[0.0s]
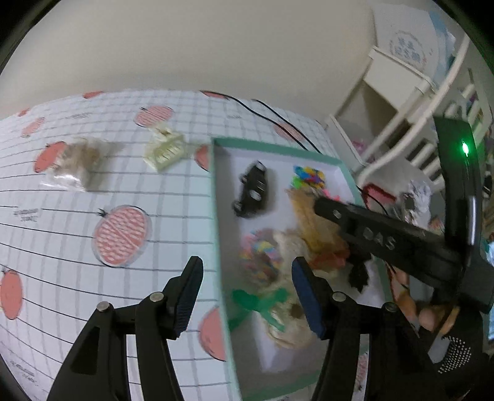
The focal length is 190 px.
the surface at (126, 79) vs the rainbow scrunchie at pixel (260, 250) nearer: the rainbow scrunchie at pixel (260, 250)
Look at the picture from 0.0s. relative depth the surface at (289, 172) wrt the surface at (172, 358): 15.2 cm
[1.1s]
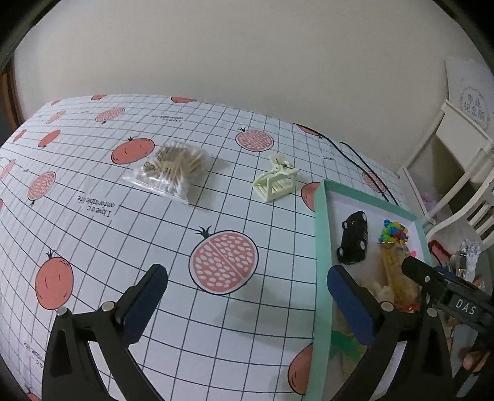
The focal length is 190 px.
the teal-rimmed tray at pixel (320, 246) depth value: 19.4 cm
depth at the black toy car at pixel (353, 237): 19.3 cm
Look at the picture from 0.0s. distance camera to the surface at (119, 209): 17.7 cm
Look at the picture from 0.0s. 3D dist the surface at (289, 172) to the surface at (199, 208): 14.5 cm
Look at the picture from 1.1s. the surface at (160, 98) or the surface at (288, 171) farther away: the surface at (160, 98)
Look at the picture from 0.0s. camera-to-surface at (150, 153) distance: 19.2 cm
